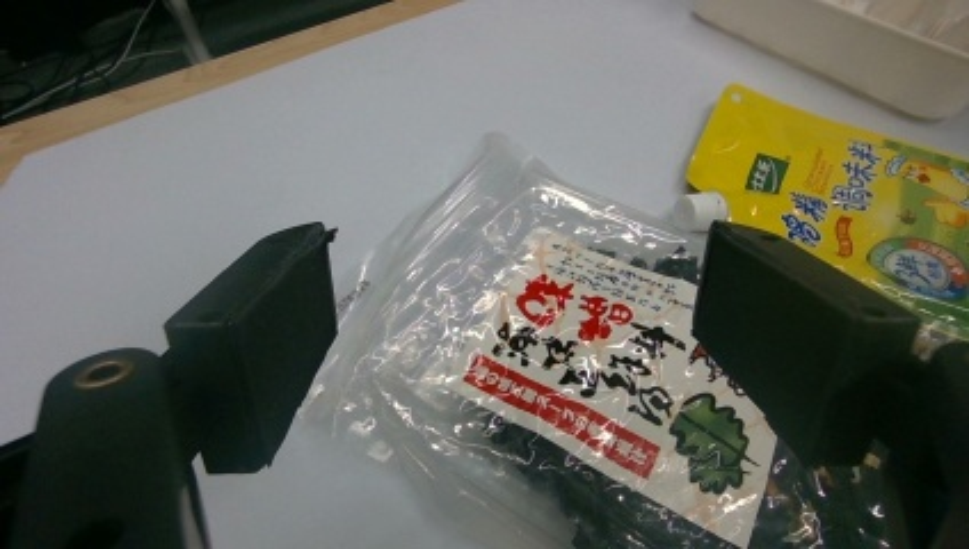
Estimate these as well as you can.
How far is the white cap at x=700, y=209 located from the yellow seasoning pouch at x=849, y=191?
Around 4.1 inches.
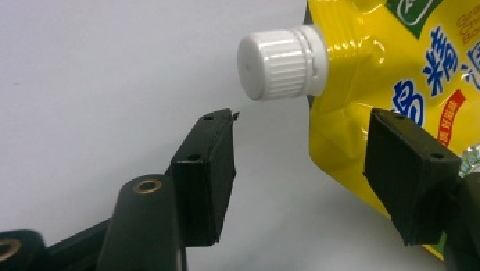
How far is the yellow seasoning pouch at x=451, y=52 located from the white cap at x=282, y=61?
Around 2.9 inches.
